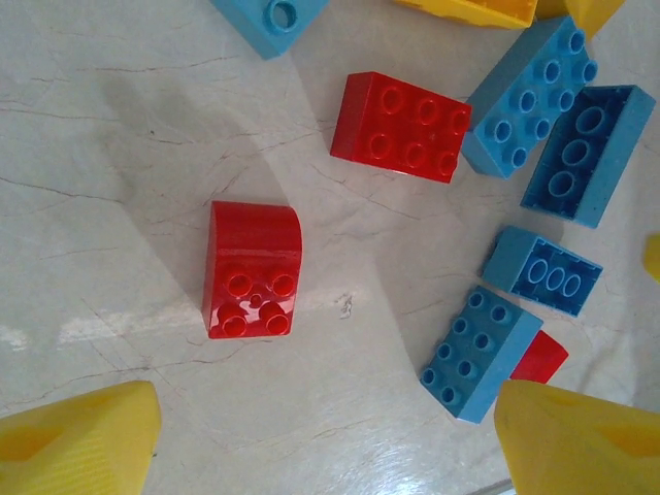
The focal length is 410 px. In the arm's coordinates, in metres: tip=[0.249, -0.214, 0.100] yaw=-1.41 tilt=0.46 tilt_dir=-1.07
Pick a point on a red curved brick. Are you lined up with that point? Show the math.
Red curved brick: at (253, 270)
Spot straight below the gripper: (253, 299)
Offset right in the picture ≈ 0.001 m
Offset up in the picture ≈ 0.011 m
Picture right, in the arm's axes = (cos(yaw), sin(yaw)) = (cos(-1.41), sin(-1.41)) = (0.160, -0.987)
Picture up, in the arm's axes = (-sin(yaw), cos(yaw)) = (0.987, 0.160)
Move = offset right × picture right + offset up × picture up = 0.001 × (0.160, -0.987) + 0.011 × (0.987, 0.160) = (0.011, 0.001) m
New position = tip + move = (0.249, -0.214) + (0.011, 0.001) = (0.260, -0.213) m
Length of the move = √(0.011² + 0.001²) = 0.011 m
Lined up (within 0.02 m)? 0.011 < 0.02, so yes
